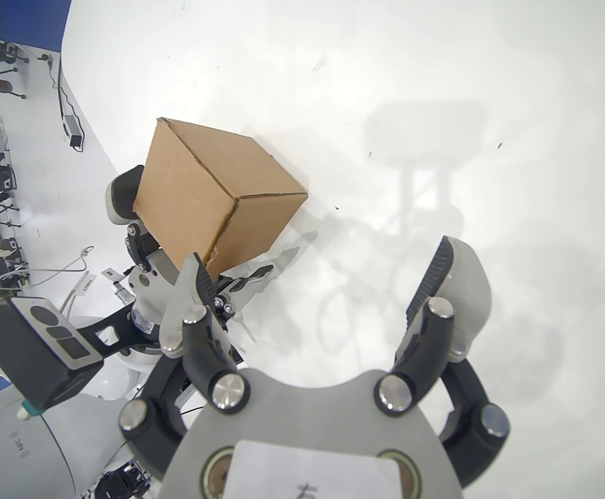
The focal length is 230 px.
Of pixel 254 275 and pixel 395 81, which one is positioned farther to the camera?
pixel 254 275

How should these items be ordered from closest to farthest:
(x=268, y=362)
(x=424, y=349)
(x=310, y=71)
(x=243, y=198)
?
(x=424, y=349) → (x=243, y=198) → (x=310, y=71) → (x=268, y=362)

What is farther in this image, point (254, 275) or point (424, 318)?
point (254, 275)

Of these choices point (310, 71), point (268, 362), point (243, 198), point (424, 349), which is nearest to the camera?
point (424, 349)

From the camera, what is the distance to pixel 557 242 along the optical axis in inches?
4.91

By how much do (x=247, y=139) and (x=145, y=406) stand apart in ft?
0.604

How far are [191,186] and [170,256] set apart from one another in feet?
0.189

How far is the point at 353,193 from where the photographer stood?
0.170 metres

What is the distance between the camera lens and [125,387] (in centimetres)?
22.5

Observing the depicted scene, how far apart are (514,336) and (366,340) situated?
0.337 ft

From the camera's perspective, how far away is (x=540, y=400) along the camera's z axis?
14.5 cm

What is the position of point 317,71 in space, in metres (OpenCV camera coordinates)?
(0.004, -0.121, 0.162)

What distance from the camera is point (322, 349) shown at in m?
0.219

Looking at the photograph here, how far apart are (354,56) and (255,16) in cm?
9.7

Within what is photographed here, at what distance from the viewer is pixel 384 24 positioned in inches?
5.39

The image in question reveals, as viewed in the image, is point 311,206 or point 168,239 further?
point 311,206

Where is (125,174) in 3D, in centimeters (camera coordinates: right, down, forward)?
(-14.1, -4.7, 16.1)

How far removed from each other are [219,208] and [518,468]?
30.4cm

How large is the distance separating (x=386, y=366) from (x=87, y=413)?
1.558 ft

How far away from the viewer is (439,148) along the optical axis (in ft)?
0.460

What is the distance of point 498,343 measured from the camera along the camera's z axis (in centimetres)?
15.0

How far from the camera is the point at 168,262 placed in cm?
18.6

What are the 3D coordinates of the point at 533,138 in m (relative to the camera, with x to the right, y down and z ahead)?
(0.122, -0.055, 0.119)
